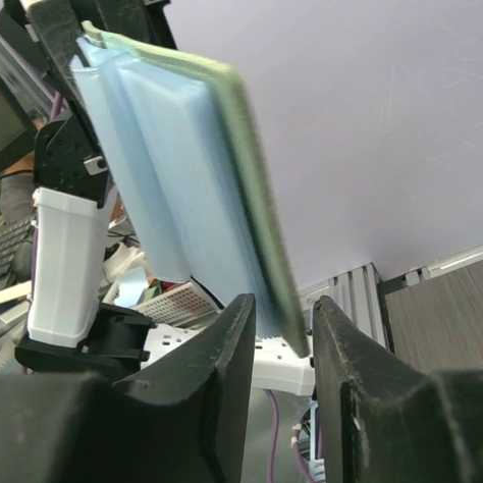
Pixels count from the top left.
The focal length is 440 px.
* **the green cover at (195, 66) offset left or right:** Left: 2.6 cm.
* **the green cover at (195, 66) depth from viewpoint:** 13.3 cm.
